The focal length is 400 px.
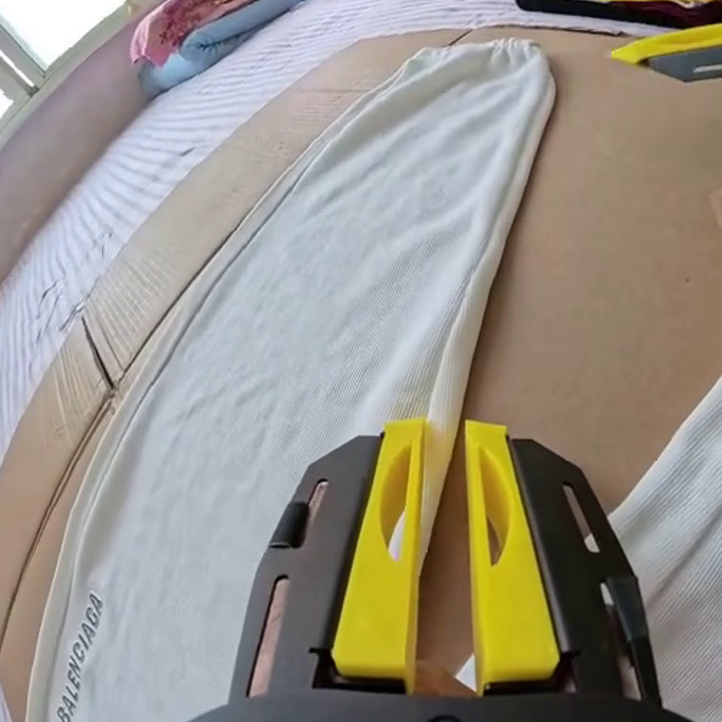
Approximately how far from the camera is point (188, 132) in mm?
998

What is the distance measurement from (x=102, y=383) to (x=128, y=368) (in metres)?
0.062

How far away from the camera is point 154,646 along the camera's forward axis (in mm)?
267

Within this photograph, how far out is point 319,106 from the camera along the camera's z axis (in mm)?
604

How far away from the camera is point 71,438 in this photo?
19.23 inches

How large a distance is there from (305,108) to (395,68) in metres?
0.162

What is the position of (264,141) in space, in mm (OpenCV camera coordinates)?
(-166, -360, 618)

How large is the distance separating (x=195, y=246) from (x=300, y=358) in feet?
1.059

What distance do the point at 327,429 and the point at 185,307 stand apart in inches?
11.05

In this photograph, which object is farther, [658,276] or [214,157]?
[214,157]

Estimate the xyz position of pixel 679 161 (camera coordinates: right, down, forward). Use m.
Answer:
(0.267, -0.191, 0.264)

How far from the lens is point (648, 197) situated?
0.256m

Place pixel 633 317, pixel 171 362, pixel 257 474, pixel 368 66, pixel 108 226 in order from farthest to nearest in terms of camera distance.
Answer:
pixel 108 226
pixel 368 66
pixel 171 362
pixel 257 474
pixel 633 317

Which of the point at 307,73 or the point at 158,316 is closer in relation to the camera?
the point at 158,316

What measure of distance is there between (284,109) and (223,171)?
0.167 metres

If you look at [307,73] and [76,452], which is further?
[307,73]

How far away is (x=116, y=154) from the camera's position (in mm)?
1467

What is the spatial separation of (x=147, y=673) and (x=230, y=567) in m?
0.146

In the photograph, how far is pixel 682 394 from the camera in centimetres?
18.0

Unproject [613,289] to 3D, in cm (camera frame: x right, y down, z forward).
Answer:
(16.0, -5.2, 22.7)

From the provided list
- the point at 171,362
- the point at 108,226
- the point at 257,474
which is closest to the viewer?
the point at 257,474

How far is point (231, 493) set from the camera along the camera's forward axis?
299 millimetres

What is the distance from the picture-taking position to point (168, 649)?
26.0cm
